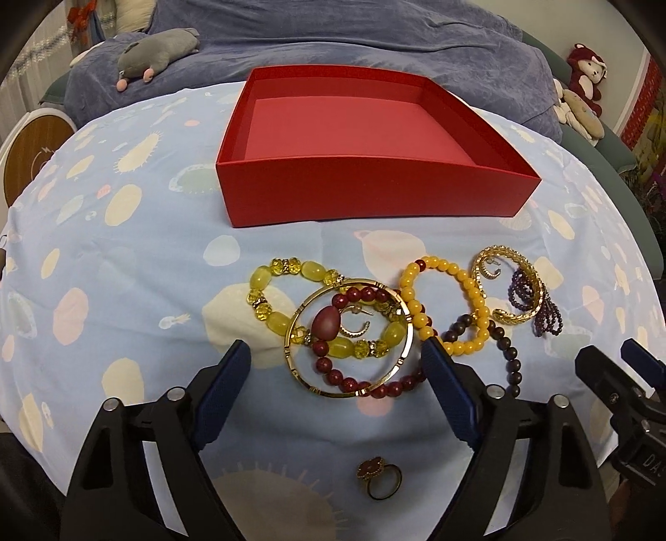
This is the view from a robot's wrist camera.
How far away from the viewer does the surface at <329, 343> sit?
Looks like 12.0 cm.
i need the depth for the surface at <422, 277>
I'd estimate 15.0 cm.
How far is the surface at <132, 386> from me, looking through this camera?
Looks like 9.6 cm.
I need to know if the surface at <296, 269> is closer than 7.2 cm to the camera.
no
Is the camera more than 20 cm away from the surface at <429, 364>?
no
